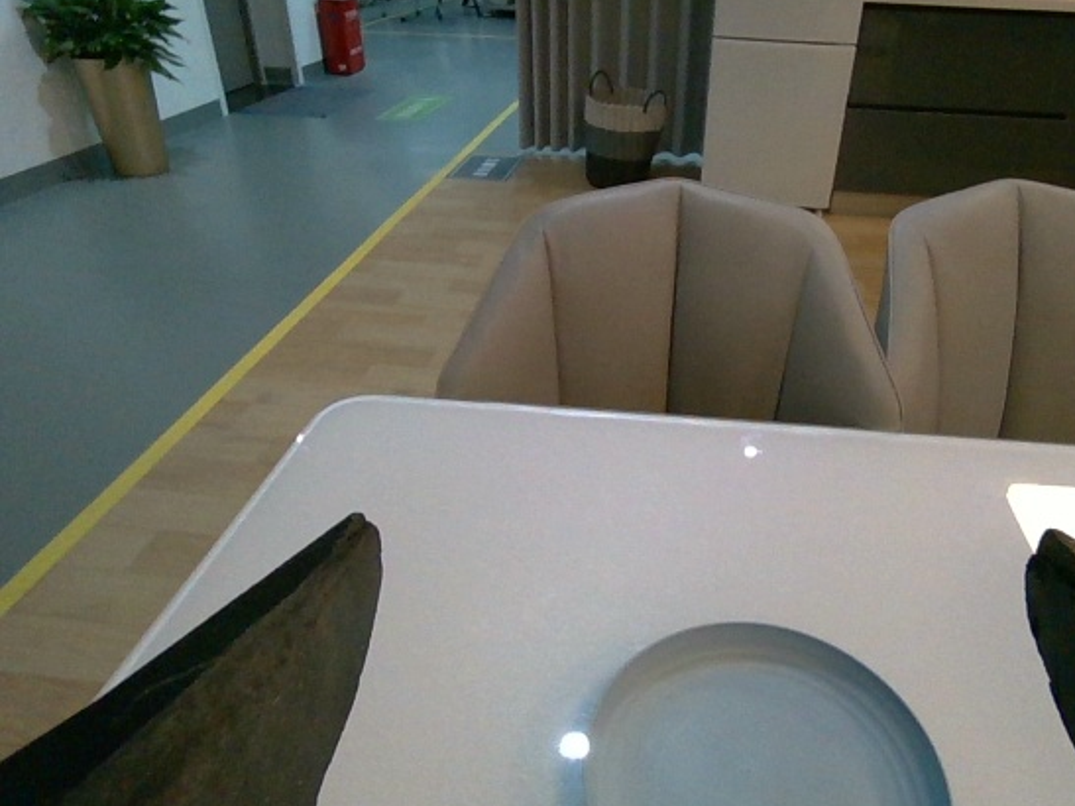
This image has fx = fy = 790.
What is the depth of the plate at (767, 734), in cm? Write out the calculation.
Real size ~ 19.4 cm
Opposite edges: (590, 733), (924, 733)
Apparent size = 924 - 590 = 334 px
Depth = focal length * real size / apparent size = 790 * 19.4 / 334 = 45.9 cm
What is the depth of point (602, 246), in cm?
84.1
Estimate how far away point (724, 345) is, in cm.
85.2
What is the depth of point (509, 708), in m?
0.473
